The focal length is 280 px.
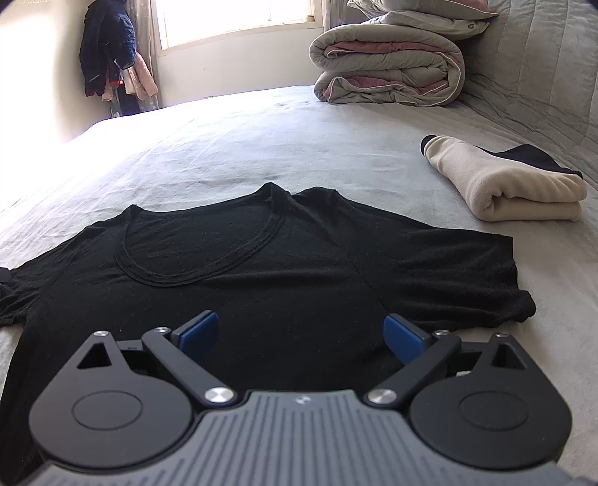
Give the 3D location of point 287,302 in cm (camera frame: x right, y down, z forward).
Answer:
(-0.9, 3.9, 19.8)

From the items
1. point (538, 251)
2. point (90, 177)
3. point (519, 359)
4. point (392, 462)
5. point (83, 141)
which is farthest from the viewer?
point (83, 141)

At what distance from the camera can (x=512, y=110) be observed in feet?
1.683

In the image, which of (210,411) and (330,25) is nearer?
(210,411)

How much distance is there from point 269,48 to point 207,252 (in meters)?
2.354

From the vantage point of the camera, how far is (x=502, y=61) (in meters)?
0.520

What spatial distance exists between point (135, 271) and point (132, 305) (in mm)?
47

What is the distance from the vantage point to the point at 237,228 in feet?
0.912

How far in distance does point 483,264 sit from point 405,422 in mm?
206

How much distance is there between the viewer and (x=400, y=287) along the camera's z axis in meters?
0.194

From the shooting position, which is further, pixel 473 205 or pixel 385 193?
pixel 385 193

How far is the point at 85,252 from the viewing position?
270 mm

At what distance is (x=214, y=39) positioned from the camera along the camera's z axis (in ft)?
5.966

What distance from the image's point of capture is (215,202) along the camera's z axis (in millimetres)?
331

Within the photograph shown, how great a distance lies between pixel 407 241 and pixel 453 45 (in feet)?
2.732

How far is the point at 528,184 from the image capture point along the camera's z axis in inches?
8.74

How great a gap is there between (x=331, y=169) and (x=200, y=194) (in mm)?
183

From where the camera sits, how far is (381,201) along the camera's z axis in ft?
0.990

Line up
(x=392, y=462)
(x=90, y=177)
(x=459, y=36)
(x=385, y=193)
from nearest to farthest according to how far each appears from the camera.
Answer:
(x=392, y=462), (x=385, y=193), (x=90, y=177), (x=459, y=36)

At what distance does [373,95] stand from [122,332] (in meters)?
0.866

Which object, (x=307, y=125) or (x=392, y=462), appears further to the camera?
(x=307, y=125)

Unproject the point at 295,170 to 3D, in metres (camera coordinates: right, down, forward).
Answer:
(-0.008, -0.110, 0.384)

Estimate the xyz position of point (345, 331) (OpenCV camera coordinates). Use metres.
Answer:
(0.029, 0.054, 0.174)
